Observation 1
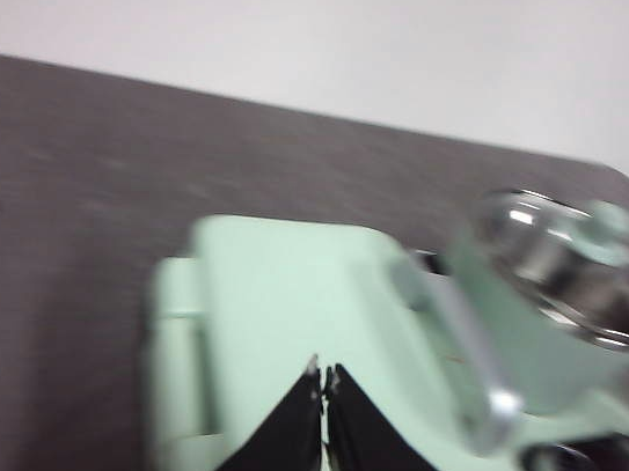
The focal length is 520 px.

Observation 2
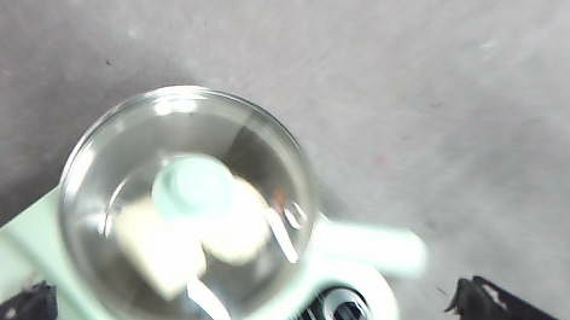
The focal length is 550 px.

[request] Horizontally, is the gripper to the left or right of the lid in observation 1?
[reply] Left.
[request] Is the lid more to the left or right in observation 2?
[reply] Left.
